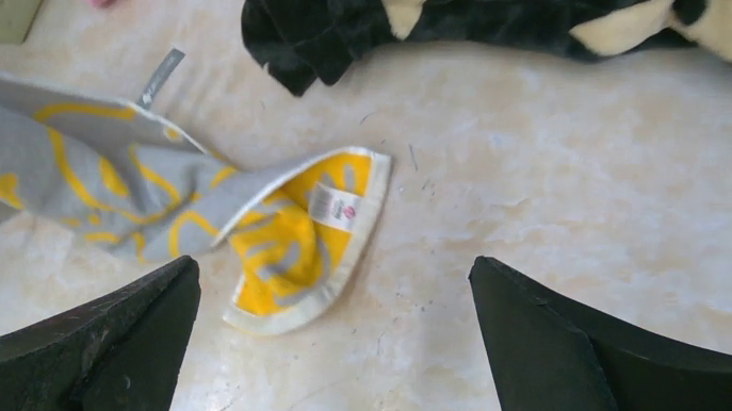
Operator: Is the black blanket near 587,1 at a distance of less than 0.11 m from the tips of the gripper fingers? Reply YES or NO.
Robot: NO
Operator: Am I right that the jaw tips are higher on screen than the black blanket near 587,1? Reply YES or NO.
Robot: NO
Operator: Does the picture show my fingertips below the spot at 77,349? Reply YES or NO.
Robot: NO
